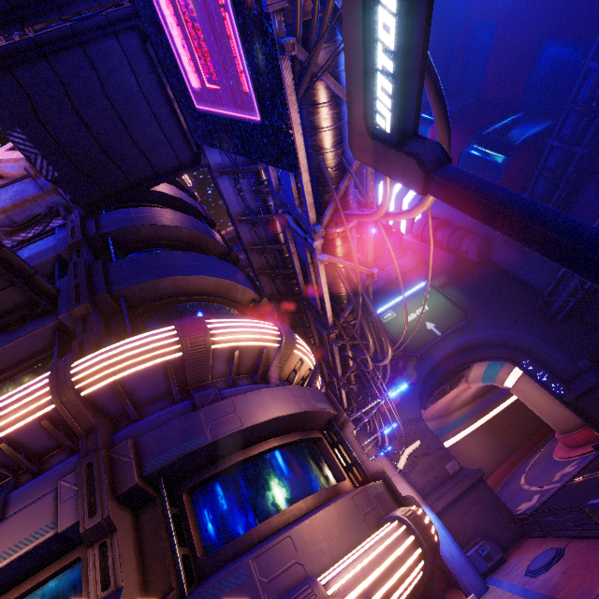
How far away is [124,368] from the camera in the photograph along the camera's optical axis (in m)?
5.37

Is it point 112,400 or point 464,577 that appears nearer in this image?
point 112,400

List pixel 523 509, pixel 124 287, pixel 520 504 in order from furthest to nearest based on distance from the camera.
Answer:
1. pixel 520 504
2. pixel 523 509
3. pixel 124 287

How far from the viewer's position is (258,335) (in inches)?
268

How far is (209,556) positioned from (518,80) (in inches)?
1802

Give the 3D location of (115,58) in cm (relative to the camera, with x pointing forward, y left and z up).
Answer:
(772, 474, 621)

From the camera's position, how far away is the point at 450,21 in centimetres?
3516

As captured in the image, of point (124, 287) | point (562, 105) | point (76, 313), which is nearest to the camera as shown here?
point (76, 313)

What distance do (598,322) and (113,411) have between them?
34.9m

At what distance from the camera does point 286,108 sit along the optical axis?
5828 mm

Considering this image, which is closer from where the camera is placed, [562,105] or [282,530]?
[282,530]

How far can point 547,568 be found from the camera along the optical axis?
1308 centimetres

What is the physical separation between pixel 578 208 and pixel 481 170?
33.3ft

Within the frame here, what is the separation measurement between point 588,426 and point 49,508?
3845 centimetres

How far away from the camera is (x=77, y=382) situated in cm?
517

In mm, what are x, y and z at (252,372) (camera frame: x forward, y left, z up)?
(7004, 1105, -1718)

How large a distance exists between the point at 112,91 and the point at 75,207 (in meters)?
4.37

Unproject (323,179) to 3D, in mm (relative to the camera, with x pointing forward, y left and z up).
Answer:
(7684, -612, 3085)

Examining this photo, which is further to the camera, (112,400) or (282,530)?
(112,400)

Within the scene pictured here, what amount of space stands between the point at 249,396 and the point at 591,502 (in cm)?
2264

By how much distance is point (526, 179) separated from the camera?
28578 mm

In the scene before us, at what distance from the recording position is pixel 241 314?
32.2ft

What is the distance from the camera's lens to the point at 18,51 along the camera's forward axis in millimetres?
6898
